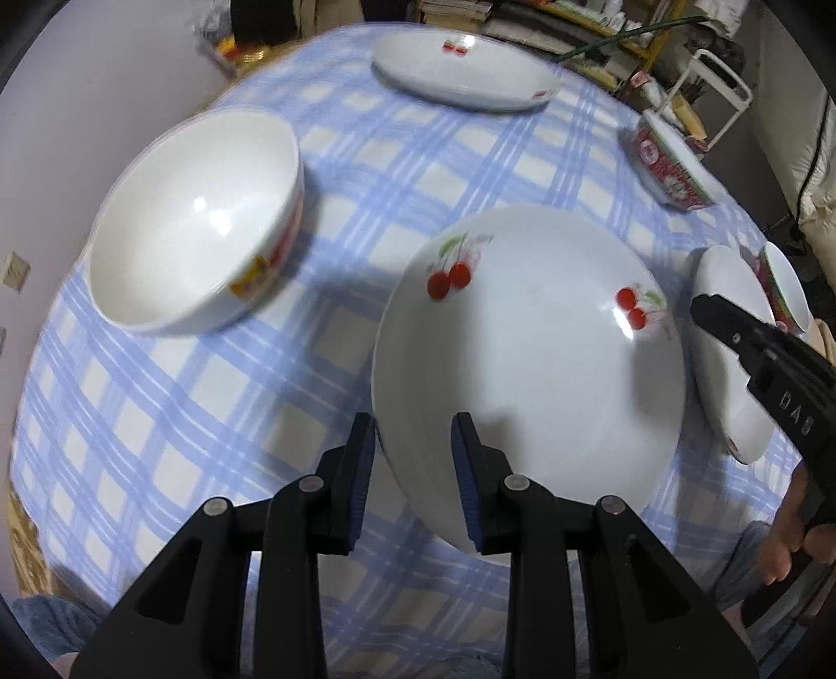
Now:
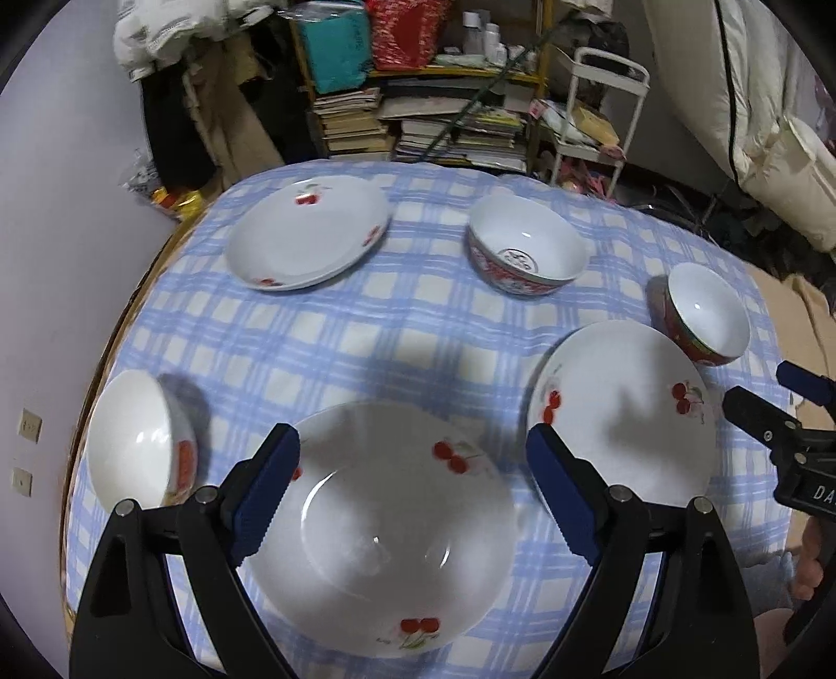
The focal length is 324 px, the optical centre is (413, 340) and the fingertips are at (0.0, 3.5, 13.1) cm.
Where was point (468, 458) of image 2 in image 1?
[650, 312]
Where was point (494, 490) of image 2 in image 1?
[668, 354]
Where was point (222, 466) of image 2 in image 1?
[328, 260]
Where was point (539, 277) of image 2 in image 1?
[698, 188]
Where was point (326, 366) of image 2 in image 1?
[498, 180]
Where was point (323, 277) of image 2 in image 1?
[490, 106]
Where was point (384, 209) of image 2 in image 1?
[550, 81]
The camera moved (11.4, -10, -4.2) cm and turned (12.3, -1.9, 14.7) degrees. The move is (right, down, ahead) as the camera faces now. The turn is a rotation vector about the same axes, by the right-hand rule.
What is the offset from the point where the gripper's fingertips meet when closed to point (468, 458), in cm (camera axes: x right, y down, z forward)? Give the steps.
In image 1: (650, 312)
Lens distortion: too large to triangulate
Depth by eye ≈ 20.1 cm
Right of the camera ≈ 3.6 cm
Down from the camera ≈ 7.8 cm
From the fingertips = (right, down, depth) − fingertips = (3.6, 7.8, 20.1) − (0.0, 3.5, 13.1) = (3.6, 4.3, 7.0) cm
Would closing now pinch that exact spot? no
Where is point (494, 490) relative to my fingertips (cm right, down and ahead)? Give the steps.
In image 1: (668, 354)
Lens distortion: too large to triangulate
Depth by eye ≈ 19.0 cm
Right of the camera ≈ 5.3 cm
Down from the camera ≈ 9.8 cm
From the fingertips = (right, down, depth) − fingertips = (5.3, 9.8, 19.0) − (0.0, 3.5, 13.1) = (5.3, 6.3, 5.9) cm
Would closing now pinch that exact spot? no
